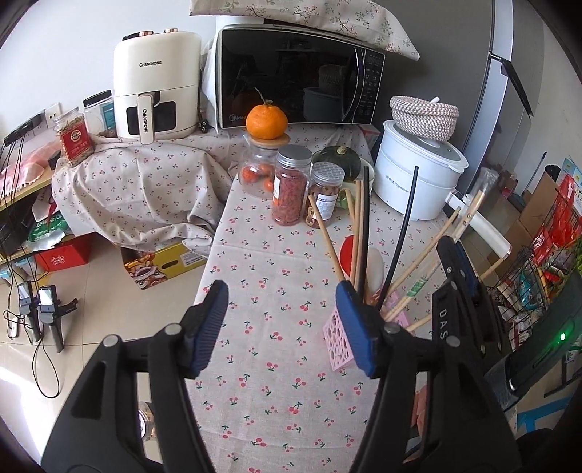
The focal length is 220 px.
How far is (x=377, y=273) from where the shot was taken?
0.21 m

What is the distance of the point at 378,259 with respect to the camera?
218 mm

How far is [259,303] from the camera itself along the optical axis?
0.32 meters

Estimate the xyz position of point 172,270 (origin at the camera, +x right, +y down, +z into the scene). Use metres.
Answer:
(-0.347, 0.132, 0.648)

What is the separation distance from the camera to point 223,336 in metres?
0.28

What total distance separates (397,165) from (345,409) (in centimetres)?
46.4

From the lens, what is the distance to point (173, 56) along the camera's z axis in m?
0.35

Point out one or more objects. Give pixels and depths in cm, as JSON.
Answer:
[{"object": "microwave", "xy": [291, 76], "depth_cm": 43.7}, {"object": "cream air fryer", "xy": [156, 86], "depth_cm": 37.6}, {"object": "pink holder", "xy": [337, 340], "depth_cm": 23.8}]

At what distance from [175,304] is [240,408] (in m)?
0.49

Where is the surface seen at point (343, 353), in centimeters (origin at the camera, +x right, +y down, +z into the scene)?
(7.0, 14.0, 21.5)

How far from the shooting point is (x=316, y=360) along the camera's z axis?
260 mm

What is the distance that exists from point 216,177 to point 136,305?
48.0 centimetres

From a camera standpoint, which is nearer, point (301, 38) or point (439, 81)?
point (301, 38)

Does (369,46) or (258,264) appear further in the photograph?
(369,46)

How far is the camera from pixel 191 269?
2.290 ft

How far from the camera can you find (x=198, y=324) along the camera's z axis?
0.254 ft

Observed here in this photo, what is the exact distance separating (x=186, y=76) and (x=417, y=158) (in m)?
0.55

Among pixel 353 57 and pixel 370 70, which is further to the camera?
pixel 370 70
